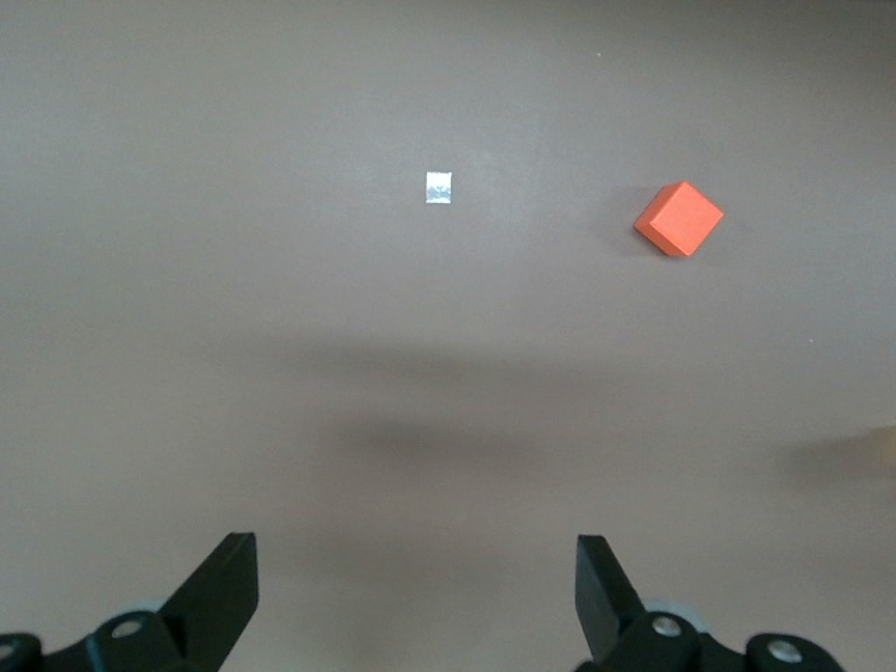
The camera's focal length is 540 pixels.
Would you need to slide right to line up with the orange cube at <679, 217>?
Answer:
yes
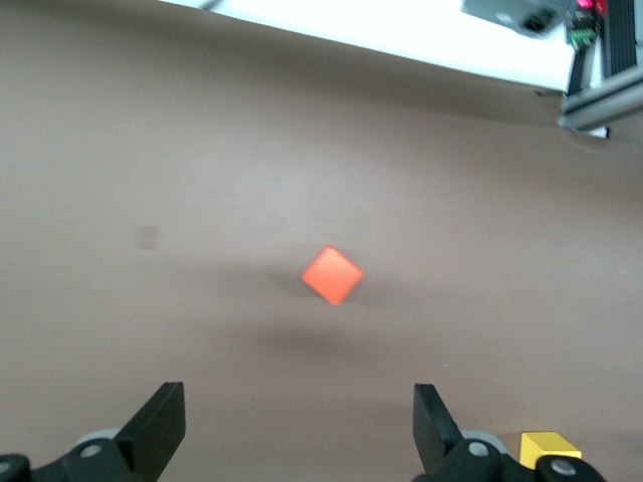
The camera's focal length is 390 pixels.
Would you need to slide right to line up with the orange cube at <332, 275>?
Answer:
yes
